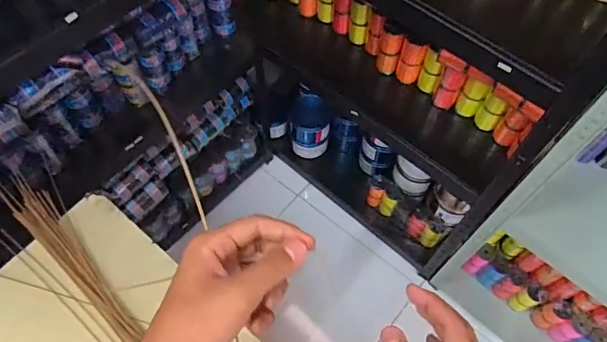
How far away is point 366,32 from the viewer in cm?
110.3

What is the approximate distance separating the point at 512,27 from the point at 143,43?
0.72 meters

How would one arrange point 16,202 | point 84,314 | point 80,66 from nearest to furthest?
point 84,314, point 16,202, point 80,66

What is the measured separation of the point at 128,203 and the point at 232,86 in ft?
1.39

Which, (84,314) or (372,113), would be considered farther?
(372,113)

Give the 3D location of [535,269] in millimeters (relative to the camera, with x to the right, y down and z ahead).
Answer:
(622, 265, 1206)

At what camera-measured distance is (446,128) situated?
108.1 centimetres

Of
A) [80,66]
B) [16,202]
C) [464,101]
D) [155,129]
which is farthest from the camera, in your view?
[155,129]

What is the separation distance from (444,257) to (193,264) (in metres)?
1.04

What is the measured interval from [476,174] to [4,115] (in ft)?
3.20

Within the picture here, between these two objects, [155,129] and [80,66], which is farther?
[155,129]

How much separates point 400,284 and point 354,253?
180mm

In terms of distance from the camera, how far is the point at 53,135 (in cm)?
91.9

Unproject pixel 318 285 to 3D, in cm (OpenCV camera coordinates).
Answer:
(5.2, 39.7, 153.7)

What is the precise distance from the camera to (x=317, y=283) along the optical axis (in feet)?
5.06

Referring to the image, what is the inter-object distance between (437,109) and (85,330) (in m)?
0.85

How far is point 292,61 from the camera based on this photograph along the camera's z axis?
1.26 m

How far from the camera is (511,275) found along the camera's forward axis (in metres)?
1.26

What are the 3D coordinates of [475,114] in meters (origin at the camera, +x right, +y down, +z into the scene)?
(0.382, -0.123, 1.020)

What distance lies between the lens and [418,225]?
1369 mm

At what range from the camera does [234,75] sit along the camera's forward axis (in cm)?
125.2

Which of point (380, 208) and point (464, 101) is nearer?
point (464, 101)

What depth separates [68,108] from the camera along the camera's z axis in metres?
0.92
